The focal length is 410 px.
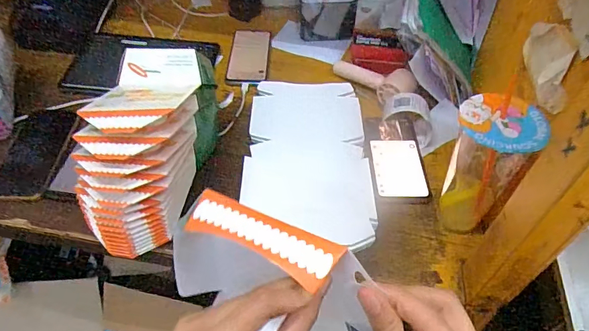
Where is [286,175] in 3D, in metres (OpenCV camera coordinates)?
(-0.011, 0.014, 0.595)

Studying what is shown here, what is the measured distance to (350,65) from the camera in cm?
75.4

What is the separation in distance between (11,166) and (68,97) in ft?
0.518

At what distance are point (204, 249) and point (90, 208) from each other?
0.753ft

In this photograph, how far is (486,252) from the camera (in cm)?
45.1

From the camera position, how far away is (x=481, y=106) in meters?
0.449

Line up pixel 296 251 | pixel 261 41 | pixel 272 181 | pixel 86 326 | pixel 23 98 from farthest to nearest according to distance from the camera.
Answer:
pixel 86 326
pixel 261 41
pixel 23 98
pixel 272 181
pixel 296 251

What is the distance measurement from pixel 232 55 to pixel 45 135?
14.21 inches

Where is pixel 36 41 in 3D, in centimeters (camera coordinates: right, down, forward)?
(-44.8, -21.5, 72.0)

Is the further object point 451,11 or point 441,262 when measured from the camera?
point 451,11

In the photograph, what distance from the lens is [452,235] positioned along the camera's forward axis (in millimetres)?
545

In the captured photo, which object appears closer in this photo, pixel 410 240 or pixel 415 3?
pixel 410 240

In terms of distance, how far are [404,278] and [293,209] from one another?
16.5 cm

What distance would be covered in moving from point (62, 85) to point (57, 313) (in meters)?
0.582

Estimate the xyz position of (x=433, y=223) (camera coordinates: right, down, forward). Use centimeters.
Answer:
(18.8, 7.9, 56.2)

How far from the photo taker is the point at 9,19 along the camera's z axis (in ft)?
2.321

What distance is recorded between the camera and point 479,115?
1.443ft

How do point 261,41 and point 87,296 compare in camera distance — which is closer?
point 261,41

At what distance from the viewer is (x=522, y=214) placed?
0.383m

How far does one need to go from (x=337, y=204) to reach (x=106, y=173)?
0.945 ft

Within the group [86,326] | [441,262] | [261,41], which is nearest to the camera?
[441,262]

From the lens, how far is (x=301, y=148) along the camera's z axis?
63.0 cm

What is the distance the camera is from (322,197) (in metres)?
0.571
